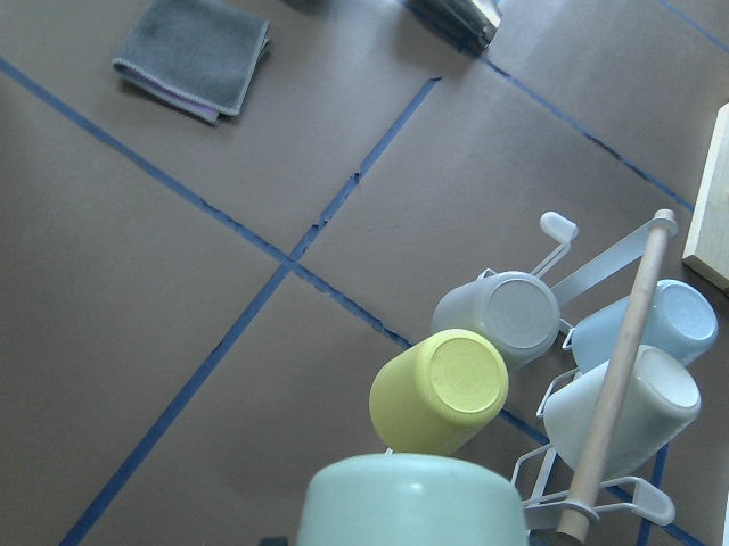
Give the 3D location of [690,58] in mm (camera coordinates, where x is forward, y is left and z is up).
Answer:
(842, -520, 348)

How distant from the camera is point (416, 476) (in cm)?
13.4

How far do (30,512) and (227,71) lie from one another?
414 millimetres

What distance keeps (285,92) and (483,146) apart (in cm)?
23.2

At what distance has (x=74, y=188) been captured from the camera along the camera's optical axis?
0.45m

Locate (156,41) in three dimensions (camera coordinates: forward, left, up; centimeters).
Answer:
(52.0, 20.5, 23.1)

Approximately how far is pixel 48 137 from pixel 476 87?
1.544 ft

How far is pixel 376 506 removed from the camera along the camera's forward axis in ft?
0.43

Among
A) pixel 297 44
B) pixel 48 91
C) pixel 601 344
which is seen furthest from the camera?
pixel 297 44

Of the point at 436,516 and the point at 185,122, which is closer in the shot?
the point at 436,516

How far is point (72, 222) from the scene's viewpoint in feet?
1.42

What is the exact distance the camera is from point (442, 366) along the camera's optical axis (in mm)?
301

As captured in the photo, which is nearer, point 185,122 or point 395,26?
point 185,122

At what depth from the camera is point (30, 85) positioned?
472 millimetres

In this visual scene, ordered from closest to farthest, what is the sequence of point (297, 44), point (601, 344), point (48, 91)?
1. point (601, 344)
2. point (48, 91)
3. point (297, 44)

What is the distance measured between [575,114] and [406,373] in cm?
53.1

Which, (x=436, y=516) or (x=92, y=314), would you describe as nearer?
(x=436, y=516)

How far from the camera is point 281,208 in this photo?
497mm

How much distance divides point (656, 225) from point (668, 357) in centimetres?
9.7

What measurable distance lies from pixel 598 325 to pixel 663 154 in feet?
1.40

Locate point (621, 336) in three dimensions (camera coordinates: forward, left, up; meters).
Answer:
(0.330, -0.160, -0.038)

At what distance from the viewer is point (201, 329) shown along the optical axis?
1.401ft

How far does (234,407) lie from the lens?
409mm
